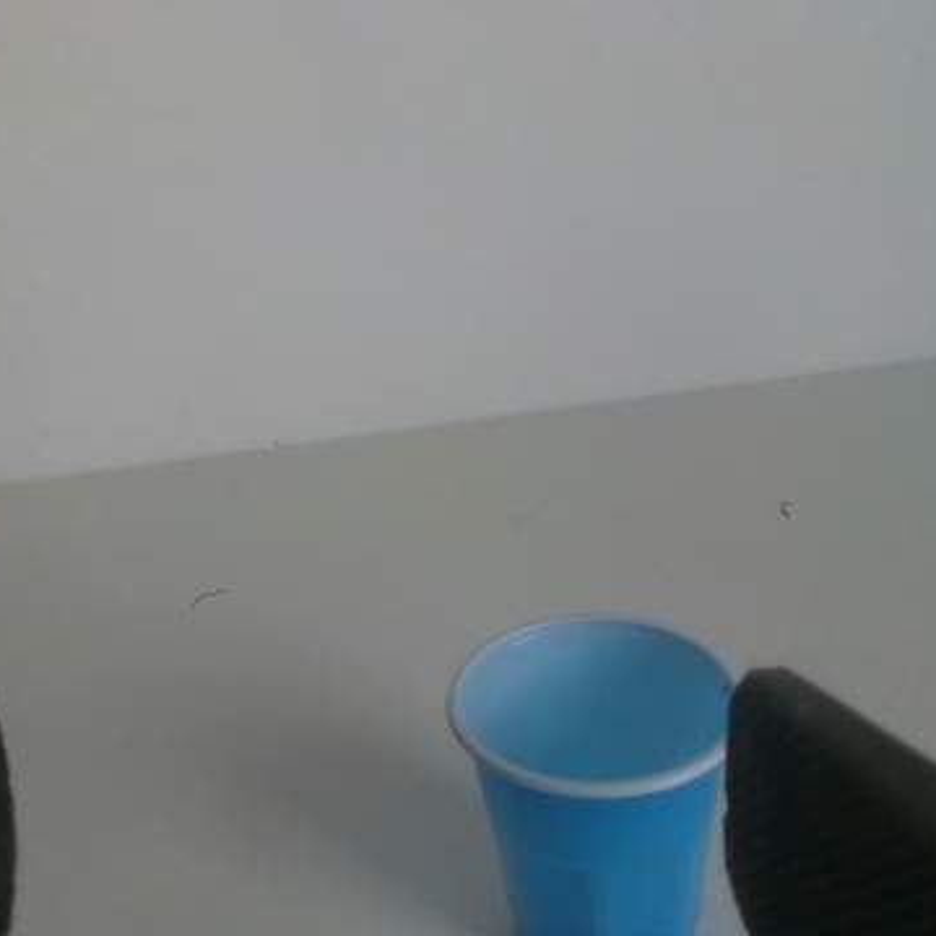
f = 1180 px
<question>How much approach distance remains between the fingertips and the cup seen at (586,705)?</question>
<answer>197 mm</answer>
<question>Measure the sideways offset of the cup seen at (586,705) from the jaws.</question>
<answer>Right by 68 mm</answer>
